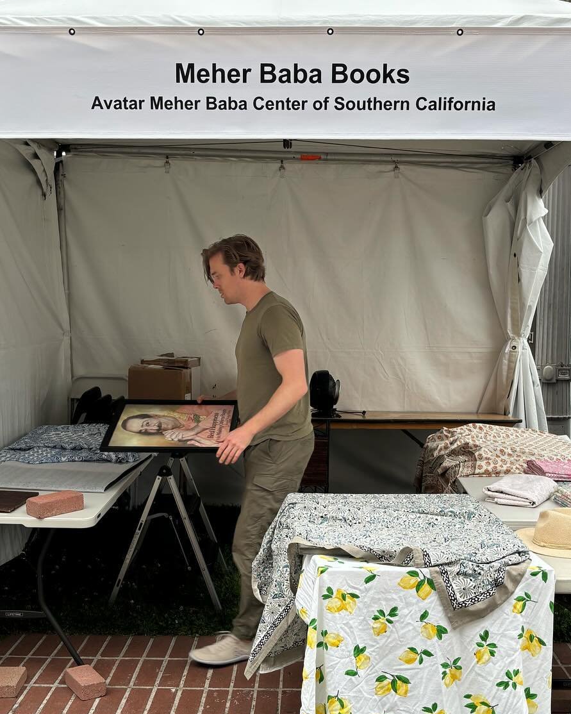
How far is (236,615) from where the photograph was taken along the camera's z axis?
3974mm

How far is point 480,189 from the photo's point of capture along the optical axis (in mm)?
6030

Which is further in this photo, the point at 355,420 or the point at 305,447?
the point at 355,420

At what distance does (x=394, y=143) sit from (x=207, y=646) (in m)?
3.59

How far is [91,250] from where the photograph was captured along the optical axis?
237 inches

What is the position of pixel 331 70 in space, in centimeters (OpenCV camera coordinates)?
(16, -97, 297)

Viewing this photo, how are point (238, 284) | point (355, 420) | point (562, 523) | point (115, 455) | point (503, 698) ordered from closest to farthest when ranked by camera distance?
point (503, 698), point (562, 523), point (238, 284), point (115, 455), point (355, 420)

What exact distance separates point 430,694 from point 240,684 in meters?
1.23

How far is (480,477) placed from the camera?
14.0 ft

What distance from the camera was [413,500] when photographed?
3.34 meters

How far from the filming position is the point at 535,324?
6.09 m

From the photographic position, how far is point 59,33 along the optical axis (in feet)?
9.66

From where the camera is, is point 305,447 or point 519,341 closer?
point 305,447

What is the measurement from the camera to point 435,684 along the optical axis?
8.37 ft

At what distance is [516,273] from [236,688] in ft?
11.5

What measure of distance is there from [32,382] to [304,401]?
238 cm

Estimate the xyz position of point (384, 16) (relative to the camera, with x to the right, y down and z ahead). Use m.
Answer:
(0.33, -1.14, 2.94)

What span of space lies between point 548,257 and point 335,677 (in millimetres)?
3771

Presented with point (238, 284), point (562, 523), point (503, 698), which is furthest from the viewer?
point (238, 284)

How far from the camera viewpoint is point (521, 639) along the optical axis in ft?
8.38

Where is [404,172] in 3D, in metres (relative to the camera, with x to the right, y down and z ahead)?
(0.82, -1.27, 6.02)

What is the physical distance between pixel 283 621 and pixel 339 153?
3926 millimetres
